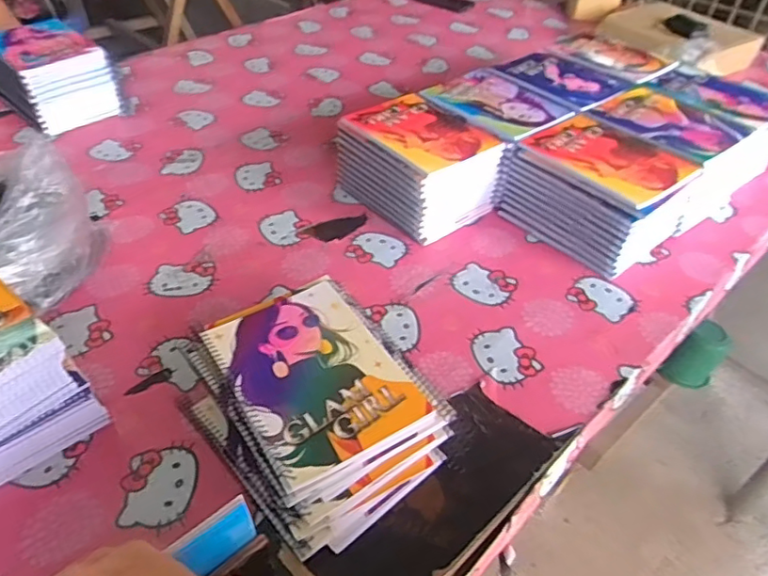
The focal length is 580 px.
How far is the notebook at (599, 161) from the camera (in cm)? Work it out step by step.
Opposite edges: (519, 143), (699, 171)
Real size ≈ 24.9 cm
Apparent size = sqrt((699 - 519)^2 + (171 - 143)^2) = 182 px
Distance from the camera = focal length * real size / apparent size = 580 * 24.9 / 182 = 79.4 cm
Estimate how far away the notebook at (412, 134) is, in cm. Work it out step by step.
Opposite edges: (341, 120), (502, 144)
Real size ≈ 24.2 cm
Apparent size = sqrt((502 - 341)^2 + (144 - 120)^2) = 163 px
Distance from the camera = focal length * real size / apparent size = 580 * 24.2 / 163 = 86.1 cm
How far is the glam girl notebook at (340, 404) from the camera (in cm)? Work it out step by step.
Opposite edges: (276, 298), (365, 465)
Real size ≈ 17.9 cm
Apparent size = sqrt((365 - 276)^2 + (465 - 298)^2) = 189 px
Distance from the camera = focal length * real size / apparent size = 580 * 17.9 / 189 = 54.9 cm
